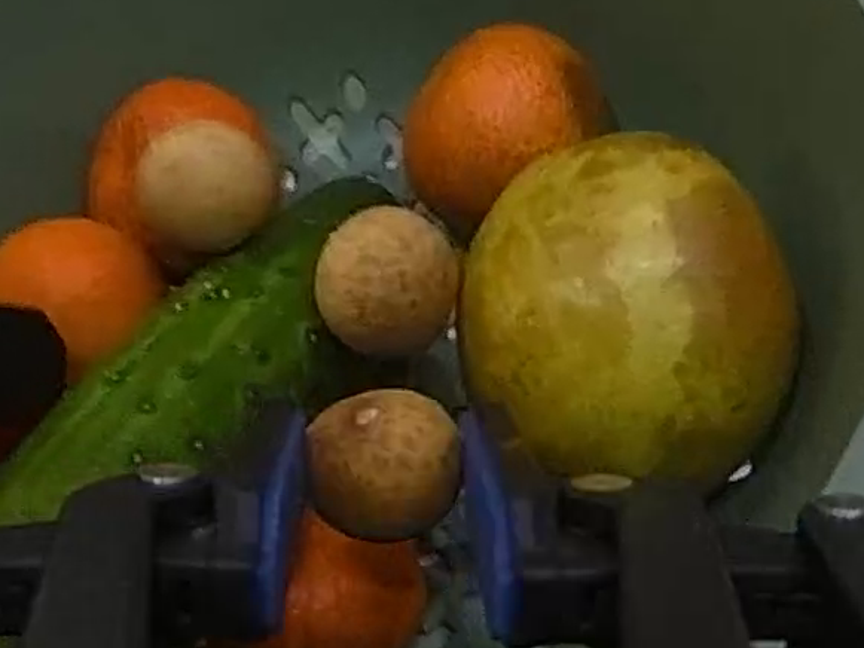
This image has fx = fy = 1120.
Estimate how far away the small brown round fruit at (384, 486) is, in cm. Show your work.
Physical size ≈ 2.0 cm
Edges: (384, 390), (384, 541)
Apparent size = 541 - 390 = 151 px
Depth = focal length * physical size / apparent size = 1120 * 2.0 / 151 = 14.8 cm
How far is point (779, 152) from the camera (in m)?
0.19
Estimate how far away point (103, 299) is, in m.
0.21
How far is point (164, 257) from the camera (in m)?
0.22
